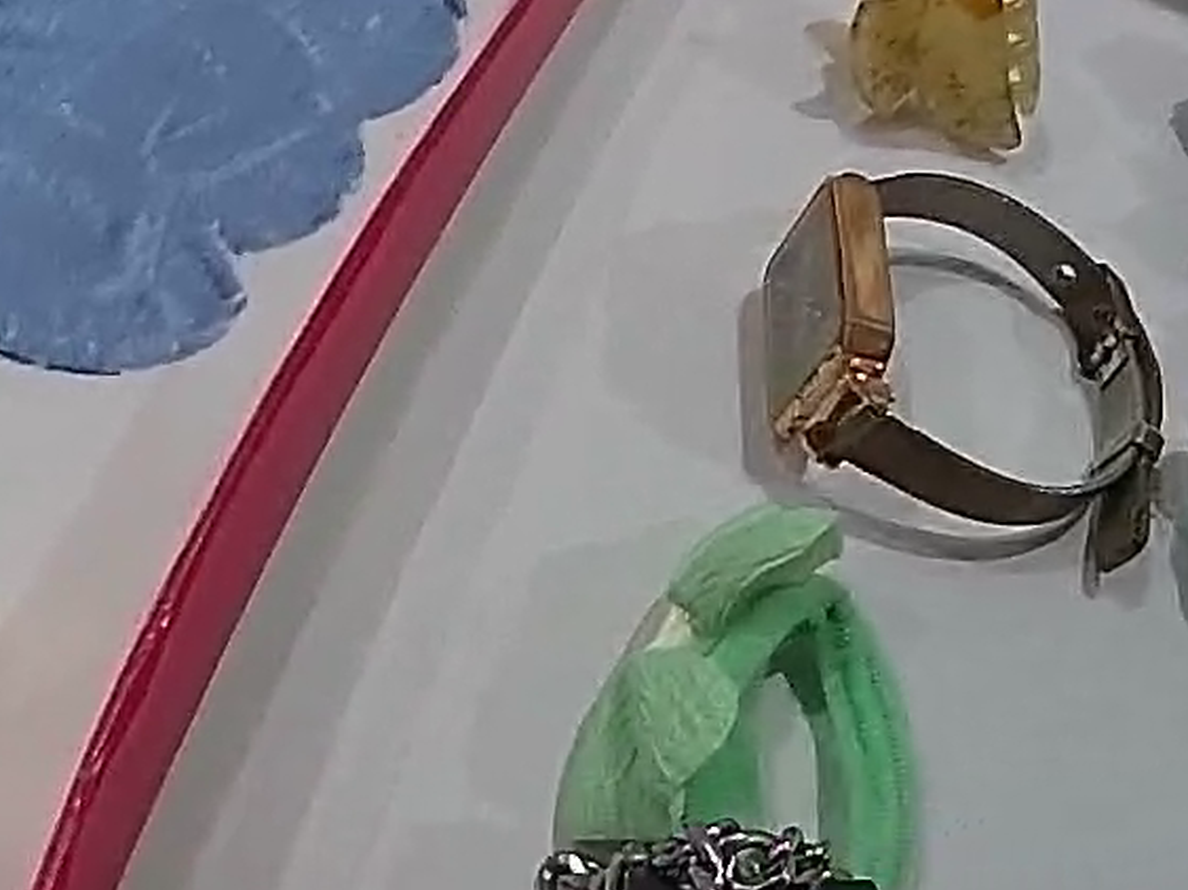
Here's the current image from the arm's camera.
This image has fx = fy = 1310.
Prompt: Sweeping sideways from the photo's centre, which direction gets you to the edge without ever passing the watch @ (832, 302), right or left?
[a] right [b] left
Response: b

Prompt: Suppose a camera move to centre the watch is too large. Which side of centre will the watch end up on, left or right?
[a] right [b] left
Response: b

